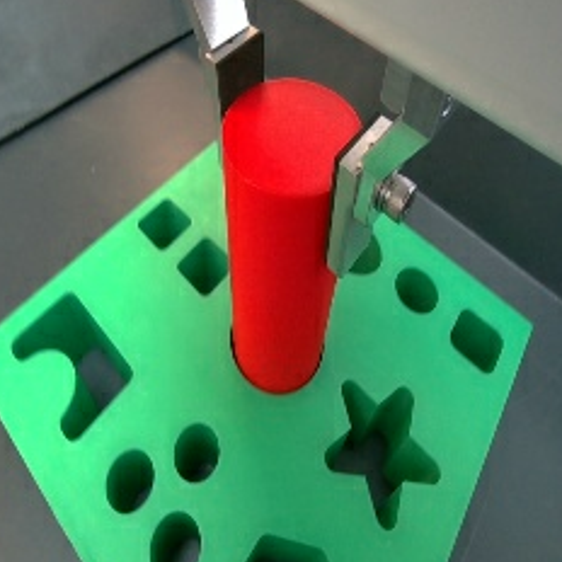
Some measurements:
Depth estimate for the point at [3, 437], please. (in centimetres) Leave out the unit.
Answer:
22.6
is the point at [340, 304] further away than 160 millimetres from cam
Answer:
yes
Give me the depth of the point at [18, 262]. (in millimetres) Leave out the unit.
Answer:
284
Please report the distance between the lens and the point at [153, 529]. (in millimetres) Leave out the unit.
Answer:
166
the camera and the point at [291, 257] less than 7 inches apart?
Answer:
yes
